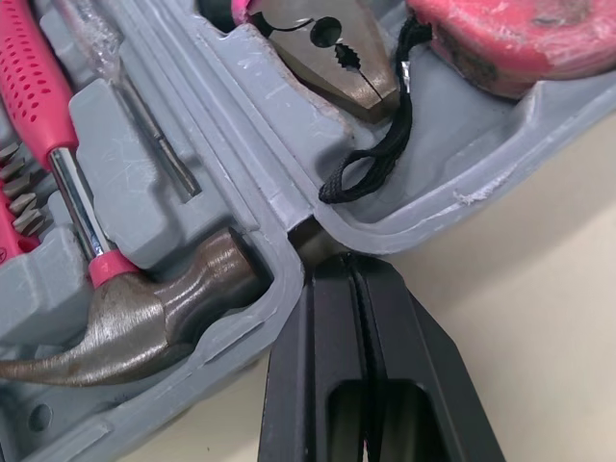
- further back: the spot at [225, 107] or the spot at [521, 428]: the spot at [225, 107]
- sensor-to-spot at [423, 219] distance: 85 millimetres
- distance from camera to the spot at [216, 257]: 98 millimetres
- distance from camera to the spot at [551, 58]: 86 millimetres
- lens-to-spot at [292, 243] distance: 94 millimetres
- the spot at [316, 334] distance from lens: 65 millimetres
